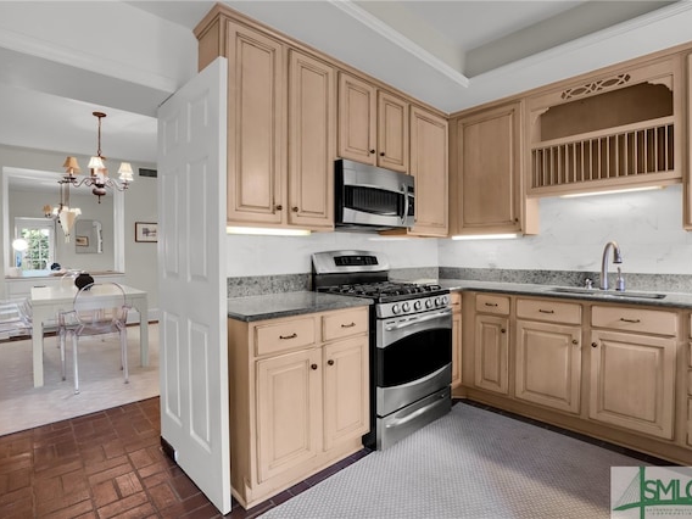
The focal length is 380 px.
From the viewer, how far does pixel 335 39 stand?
2.28 meters

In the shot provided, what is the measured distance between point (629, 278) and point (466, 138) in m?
1.68

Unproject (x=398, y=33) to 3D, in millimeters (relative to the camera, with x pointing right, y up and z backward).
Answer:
(317, 1356, -2307)

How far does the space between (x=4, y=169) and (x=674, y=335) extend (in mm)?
7554

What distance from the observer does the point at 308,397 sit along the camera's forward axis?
2021 mm

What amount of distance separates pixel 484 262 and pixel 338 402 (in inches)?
82.6

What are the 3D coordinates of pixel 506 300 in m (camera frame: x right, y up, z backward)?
(1.19, -0.30, -2.85)

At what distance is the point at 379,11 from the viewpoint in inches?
92.1

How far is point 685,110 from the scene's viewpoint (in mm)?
2372

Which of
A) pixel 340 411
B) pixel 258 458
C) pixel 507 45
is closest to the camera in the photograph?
pixel 258 458

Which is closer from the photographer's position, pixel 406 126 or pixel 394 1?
pixel 394 1

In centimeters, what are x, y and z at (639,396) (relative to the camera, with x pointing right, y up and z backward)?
(175, -82, -230)

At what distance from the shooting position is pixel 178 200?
6.75 feet

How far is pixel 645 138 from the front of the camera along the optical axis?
100 inches

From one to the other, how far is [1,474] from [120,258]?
196 inches

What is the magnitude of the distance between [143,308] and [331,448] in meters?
2.90

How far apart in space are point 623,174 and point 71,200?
11.2 meters

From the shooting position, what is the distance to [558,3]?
8.12 ft

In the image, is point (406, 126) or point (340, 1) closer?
point (340, 1)

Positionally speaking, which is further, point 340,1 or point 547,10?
point 547,10

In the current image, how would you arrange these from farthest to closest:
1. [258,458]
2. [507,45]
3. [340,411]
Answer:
[507,45] > [340,411] > [258,458]

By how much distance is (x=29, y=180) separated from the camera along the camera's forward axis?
24.5ft

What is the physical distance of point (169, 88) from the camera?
6.95 feet
